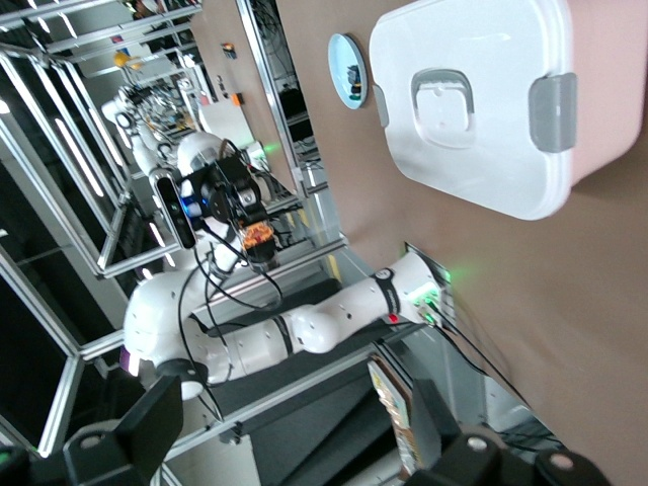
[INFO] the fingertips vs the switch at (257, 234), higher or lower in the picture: lower
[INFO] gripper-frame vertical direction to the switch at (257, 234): up
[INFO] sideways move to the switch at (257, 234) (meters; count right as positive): -0.07
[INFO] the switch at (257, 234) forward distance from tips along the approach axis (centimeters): 31
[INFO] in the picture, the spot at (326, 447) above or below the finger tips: below
